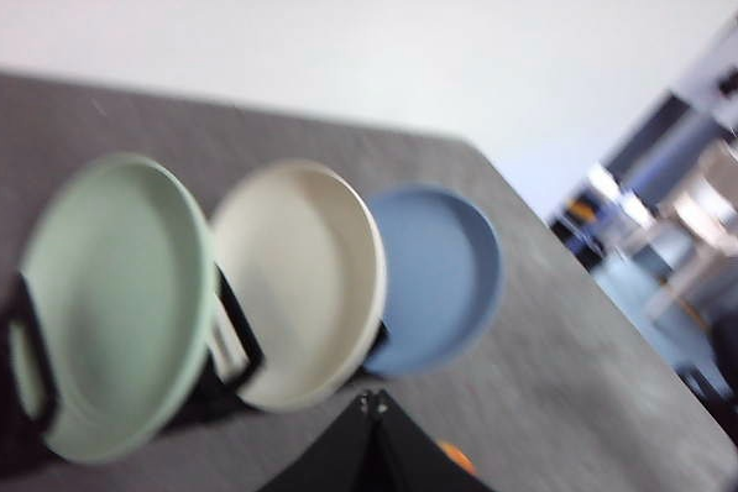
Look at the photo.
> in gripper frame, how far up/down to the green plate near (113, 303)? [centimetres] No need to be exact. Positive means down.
7
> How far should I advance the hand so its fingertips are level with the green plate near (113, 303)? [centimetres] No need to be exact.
26
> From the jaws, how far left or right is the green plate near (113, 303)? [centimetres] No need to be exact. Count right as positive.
-18
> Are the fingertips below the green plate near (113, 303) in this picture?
yes
